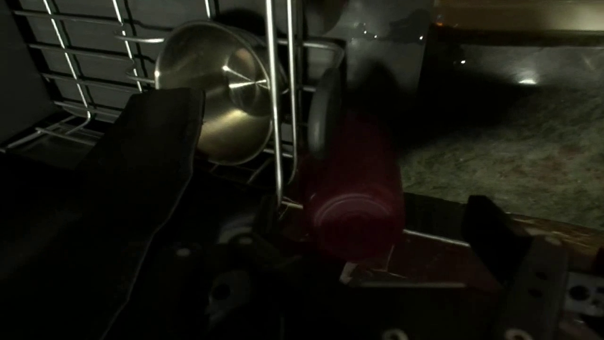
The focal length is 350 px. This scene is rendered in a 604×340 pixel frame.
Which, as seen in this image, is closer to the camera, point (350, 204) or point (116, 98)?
point (350, 204)

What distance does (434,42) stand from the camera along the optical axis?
248 mm

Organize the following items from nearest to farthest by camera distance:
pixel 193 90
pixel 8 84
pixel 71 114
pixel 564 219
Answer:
pixel 193 90
pixel 564 219
pixel 8 84
pixel 71 114

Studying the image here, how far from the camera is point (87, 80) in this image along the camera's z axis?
359 mm

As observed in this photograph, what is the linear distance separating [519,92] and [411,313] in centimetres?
22.4

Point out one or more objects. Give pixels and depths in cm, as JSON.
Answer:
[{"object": "pink cup", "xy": [354, 213], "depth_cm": 18.9}]

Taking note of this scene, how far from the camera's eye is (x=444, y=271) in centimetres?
25.2

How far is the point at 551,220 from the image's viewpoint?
286 mm

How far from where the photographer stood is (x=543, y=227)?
0.281 metres

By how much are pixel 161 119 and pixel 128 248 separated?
3.45 inches

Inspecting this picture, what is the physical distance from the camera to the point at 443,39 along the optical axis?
24.6cm

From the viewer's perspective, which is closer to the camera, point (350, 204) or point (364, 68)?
point (350, 204)

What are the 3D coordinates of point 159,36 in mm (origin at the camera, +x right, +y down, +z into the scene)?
(-124, -116, 296)

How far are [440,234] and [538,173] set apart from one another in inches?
3.48

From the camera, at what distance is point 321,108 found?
161mm

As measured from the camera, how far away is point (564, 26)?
0.221 m

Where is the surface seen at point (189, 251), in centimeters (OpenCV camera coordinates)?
(-3.6, 2.5, 10.7)

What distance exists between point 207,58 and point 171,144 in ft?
0.227
